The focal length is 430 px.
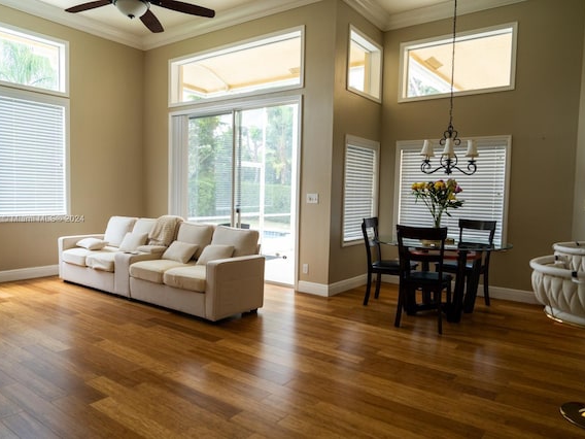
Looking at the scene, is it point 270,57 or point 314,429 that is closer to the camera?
point 314,429

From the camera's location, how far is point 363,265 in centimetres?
598

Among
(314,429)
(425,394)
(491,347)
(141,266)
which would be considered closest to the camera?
(314,429)

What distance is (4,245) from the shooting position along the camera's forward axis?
5484 millimetres

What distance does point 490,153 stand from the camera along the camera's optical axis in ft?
17.5

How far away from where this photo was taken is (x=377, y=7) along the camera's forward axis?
552cm

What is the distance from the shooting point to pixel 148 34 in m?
6.70

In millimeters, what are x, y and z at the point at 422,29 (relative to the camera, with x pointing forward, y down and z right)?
(5685, -2508, 1717)

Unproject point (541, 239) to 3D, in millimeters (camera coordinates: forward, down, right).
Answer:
(5025, 233, 2880)

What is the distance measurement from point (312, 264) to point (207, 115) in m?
2.77

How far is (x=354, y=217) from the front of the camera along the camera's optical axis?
5706 mm

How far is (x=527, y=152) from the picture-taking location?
5.10 meters

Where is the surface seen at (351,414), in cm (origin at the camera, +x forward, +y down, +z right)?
(247, 112, 34)

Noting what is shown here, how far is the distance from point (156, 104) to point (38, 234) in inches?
105

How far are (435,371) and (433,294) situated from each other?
7.42ft

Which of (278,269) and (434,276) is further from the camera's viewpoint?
(278,269)

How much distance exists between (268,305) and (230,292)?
796 mm

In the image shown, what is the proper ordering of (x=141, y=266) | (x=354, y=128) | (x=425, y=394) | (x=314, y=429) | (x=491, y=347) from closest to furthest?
(x=314, y=429) < (x=425, y=394) < (x=491, y=347) < (x=141, y=266) < (x=354, y=128)

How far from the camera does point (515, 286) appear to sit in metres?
5.23

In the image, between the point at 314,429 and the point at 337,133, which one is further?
the point at 337,133

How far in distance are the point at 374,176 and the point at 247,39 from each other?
2545mm

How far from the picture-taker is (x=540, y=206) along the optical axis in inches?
198

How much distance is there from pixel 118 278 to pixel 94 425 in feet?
9.14
